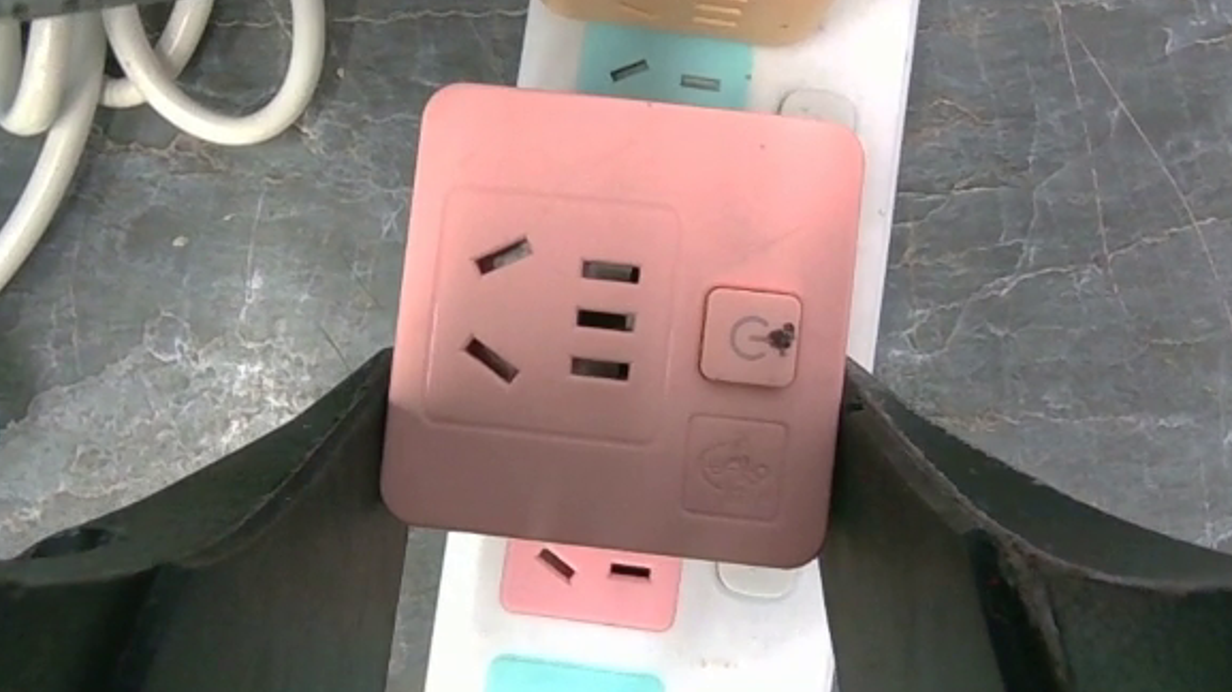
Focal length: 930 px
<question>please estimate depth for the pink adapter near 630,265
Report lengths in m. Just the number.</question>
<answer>0.121</answer>
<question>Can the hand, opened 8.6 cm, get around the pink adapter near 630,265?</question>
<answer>Yes.</answer>
